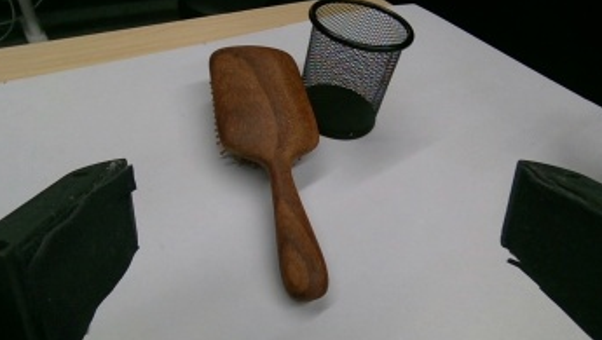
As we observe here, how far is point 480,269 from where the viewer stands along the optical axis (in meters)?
0.28

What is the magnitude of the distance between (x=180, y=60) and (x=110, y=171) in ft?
1.17

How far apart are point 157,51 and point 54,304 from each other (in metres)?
0.44

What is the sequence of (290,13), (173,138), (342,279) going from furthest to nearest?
1. (290,13)
2. (173,138)
3. (342,279)

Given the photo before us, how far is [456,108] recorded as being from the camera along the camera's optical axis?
433mm

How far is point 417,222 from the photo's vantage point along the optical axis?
30.6 cm

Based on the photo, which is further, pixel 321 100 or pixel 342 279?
pixel 321 100

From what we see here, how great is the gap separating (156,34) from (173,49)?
77mm

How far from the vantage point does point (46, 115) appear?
0.32 meters

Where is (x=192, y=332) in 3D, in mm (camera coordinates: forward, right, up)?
(217, -63, -94)

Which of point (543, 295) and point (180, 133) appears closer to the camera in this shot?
point (543, 295)

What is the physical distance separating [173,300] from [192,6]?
3.053ft

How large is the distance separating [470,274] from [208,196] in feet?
0.67

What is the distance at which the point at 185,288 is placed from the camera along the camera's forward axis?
0.23 m

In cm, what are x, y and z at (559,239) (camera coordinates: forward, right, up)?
(7.8, 5.3, -1.4)

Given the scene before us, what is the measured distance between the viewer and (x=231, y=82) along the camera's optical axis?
318mm

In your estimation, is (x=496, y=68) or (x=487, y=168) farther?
(x=496, y=68)

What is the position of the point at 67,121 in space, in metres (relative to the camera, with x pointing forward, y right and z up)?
(0.315, -0.198, 0.041)

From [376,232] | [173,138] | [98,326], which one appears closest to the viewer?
[98,326]

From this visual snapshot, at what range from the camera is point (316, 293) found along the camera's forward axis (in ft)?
0.76

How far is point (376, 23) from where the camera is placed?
1.150ft

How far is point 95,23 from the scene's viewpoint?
64.89 inches

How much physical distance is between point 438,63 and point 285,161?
0.32 metres
